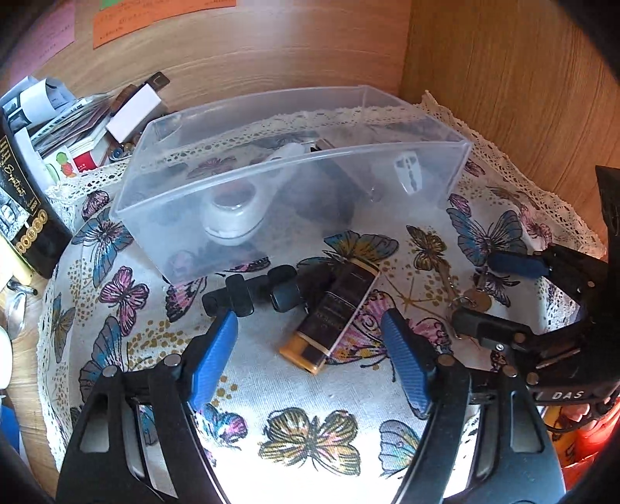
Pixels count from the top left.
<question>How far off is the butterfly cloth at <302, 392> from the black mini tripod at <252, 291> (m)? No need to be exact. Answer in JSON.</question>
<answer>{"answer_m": 0.06}</answer>
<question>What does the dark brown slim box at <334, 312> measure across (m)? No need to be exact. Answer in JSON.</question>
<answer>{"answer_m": 0.02}</answer>
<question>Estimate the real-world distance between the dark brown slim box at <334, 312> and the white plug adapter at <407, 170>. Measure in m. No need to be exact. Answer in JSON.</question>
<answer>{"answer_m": 0.11}</answer>
